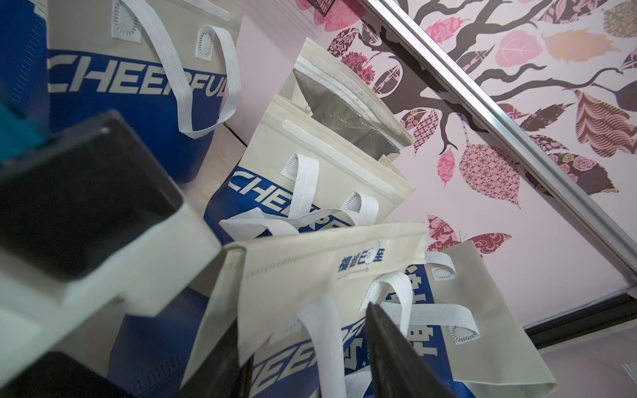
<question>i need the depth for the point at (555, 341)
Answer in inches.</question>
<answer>20.5 in</answer>
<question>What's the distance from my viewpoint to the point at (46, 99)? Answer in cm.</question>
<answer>17.2 cm</answer>
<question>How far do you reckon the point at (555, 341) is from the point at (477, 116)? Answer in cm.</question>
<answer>52.6 cm</answer>
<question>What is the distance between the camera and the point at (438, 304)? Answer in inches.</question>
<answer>10.7 in</answer>
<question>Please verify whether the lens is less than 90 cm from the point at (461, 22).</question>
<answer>yes</answer>
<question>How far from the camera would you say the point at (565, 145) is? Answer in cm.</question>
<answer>43.0 cm</answer>
